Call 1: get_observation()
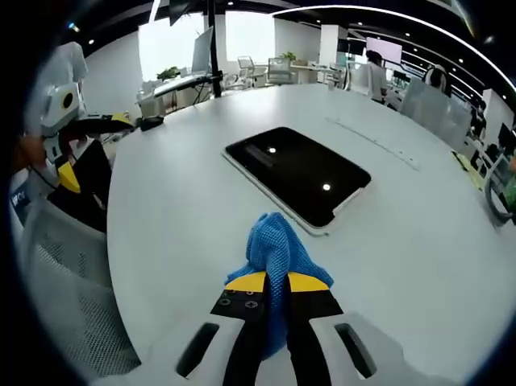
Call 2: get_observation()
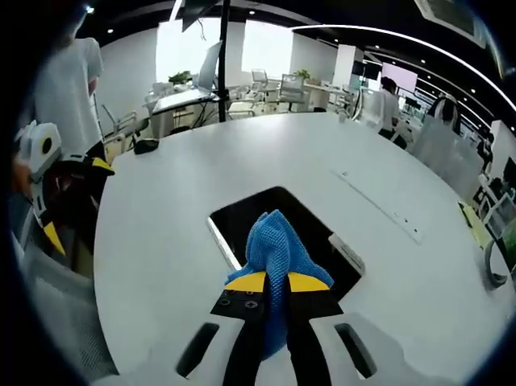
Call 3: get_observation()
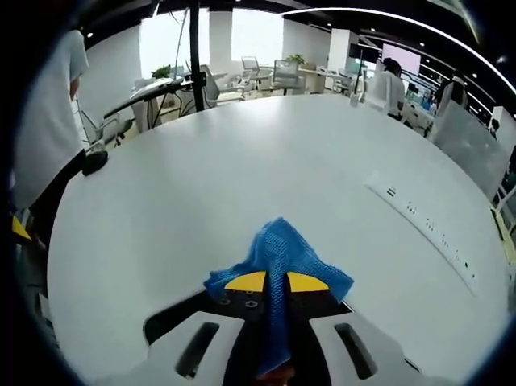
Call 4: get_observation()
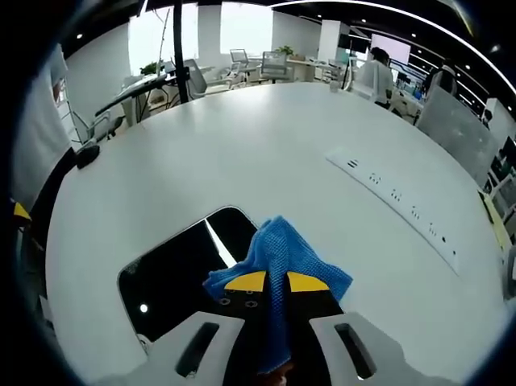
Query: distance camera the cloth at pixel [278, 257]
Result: about 115 mm
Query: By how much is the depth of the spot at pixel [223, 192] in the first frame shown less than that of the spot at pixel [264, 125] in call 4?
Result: 74 mm
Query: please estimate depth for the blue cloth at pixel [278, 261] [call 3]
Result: about 113 mm
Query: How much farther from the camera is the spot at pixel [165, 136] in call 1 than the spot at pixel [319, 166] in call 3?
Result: 152 mm
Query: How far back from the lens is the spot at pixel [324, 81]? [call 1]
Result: about 3742 mm
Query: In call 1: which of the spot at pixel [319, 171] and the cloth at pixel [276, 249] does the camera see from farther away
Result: the spot at pixel [319, 171]
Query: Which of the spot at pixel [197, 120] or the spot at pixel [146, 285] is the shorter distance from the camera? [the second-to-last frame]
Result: the spot at pixel [146, 285]
